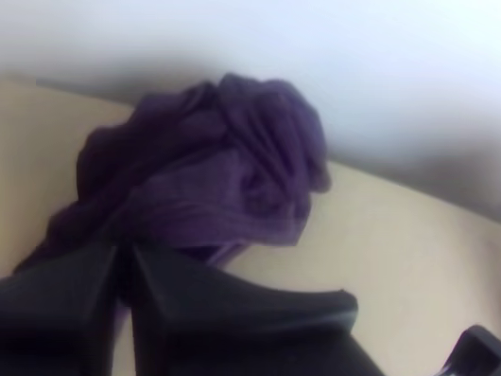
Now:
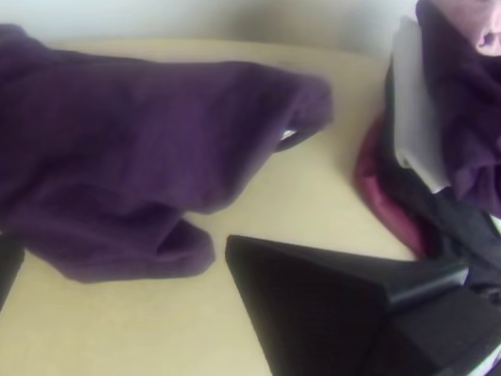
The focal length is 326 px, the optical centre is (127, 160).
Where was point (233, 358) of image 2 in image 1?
out of view
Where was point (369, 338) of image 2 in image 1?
on the gripper
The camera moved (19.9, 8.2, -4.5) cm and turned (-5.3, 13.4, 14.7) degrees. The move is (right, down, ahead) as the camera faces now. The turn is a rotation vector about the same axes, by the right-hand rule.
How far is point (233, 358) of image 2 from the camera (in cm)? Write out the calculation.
Same point in image 1: out of view, so can't triangulate
Depth ≈ 17.0 cm
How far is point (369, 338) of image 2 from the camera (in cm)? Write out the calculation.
Same point in image 1: it moves with the camera, so can't triangulate
Depth ≈ 4.0 cm
